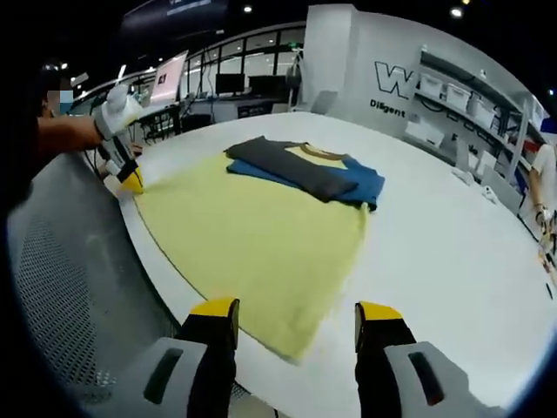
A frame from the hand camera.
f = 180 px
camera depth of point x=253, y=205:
26.2cm
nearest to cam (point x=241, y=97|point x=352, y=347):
point x=352, y=347
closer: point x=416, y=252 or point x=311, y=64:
point x=416, y=252
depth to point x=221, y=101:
197.4cm
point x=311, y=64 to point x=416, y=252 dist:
287.5cm
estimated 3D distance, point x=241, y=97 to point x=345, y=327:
277.2cm
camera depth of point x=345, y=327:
13.9cm
